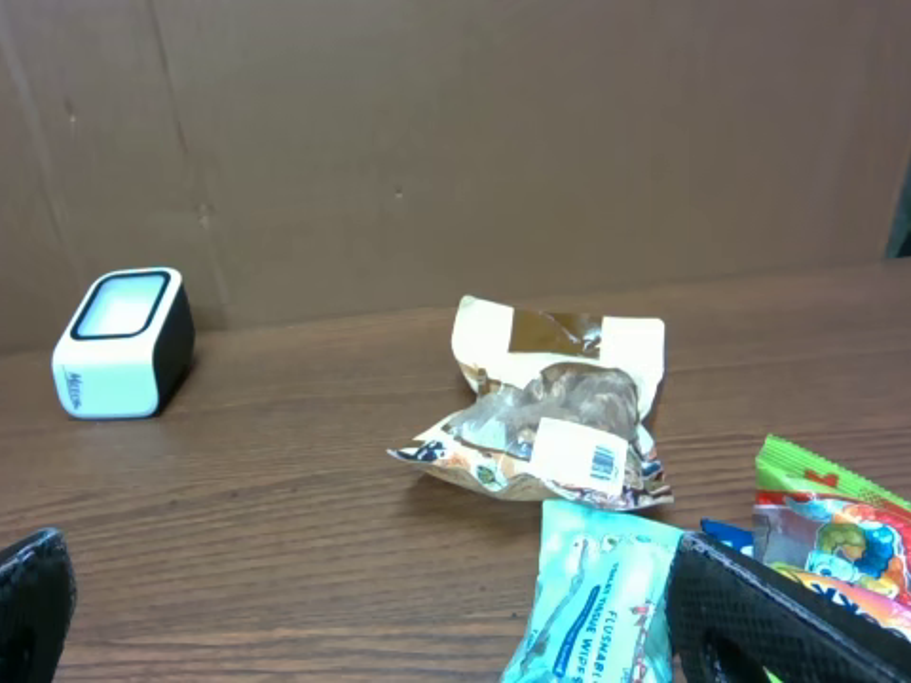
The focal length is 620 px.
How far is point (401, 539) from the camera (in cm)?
34.7
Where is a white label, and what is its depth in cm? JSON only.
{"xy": [581, 452], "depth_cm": 34.4}
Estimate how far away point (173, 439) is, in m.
0.47
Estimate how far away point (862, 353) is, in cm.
45.7
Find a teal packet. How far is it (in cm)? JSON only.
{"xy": [596, 623], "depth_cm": 24.4}
